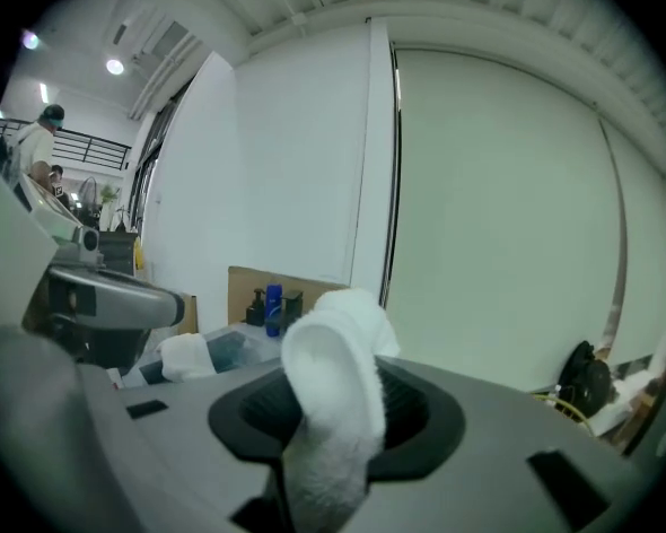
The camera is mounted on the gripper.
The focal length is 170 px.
1. Could you estimate how far the point at (252,284) is from the camera (mm)? Just the number.
685
2. Could you estimate how far the point at (329,286) is from the camera (mm)? Just the number.
564
3. Could you estimate how far the point at (250,181) is from the camera (mm)? Just the number.
718
4. Could you estimate how far the point at (343,118) is from the camera (mm)? Just the number.
566
